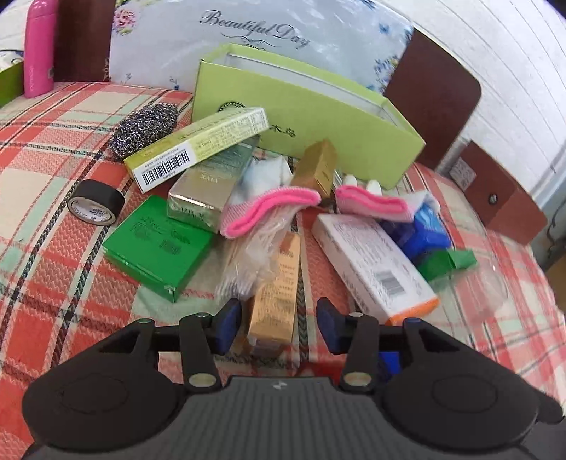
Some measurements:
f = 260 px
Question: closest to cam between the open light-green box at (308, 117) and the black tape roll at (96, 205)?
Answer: the black tape roll

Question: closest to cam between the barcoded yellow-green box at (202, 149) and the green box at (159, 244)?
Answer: the green box

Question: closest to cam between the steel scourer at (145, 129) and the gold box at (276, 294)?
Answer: the gold box

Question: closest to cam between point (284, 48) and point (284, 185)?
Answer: point (284, 185)

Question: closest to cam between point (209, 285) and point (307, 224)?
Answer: point (209, 285)

